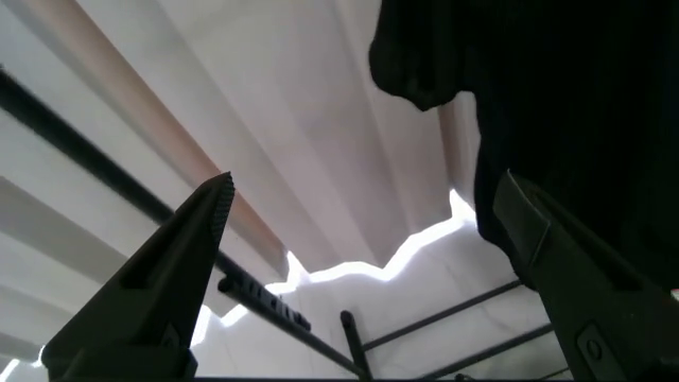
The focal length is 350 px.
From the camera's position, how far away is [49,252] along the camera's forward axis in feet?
2.819

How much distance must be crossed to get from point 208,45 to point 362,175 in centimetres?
52.0

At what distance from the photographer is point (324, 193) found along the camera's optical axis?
1007 millimetres

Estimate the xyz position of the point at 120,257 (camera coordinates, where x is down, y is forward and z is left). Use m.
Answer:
(0.177, 0.970, 0.609)

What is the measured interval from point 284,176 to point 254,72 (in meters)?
0.309

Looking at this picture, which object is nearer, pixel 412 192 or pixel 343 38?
pixel 343 38

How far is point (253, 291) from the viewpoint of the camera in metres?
0.532

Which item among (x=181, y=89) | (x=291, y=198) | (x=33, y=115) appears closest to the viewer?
(x=33, y=115)

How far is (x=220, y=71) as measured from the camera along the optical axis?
0.681 metres

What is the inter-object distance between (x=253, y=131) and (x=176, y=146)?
17.9 cm

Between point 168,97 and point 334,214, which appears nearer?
point 168,97

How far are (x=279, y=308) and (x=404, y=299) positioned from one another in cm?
63.4

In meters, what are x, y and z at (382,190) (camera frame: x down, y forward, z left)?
(-0.012, 1.058, -0.140)

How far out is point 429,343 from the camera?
1043mm

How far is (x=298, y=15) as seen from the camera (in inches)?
25.05

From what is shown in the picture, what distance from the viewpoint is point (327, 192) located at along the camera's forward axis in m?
1.005

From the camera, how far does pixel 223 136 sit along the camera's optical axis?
2.617 feet

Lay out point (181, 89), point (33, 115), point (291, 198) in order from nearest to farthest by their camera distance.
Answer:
point (33, 115) → point (181, 89) → point (291, 198)

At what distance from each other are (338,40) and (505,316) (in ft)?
2.929

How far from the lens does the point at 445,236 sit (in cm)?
119.9

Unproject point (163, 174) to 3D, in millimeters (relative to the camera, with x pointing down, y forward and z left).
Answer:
(-48, 832, 416)

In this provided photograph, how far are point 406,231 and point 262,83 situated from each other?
74.7 centimetres

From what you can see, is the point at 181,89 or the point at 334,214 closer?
the point at 181,89
